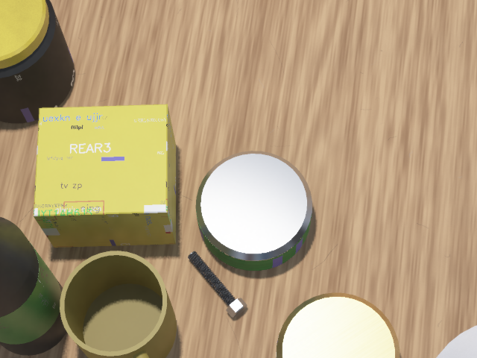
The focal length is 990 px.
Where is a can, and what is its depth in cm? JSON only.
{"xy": [254, 210], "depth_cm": 71.5}
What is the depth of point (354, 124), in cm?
77.5
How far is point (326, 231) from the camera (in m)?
0.74
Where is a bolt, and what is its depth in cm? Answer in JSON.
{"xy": [218, 286], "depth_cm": 72.0}
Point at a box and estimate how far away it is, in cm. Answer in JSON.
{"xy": [106, 176], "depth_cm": 68.5}
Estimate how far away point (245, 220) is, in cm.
71.2
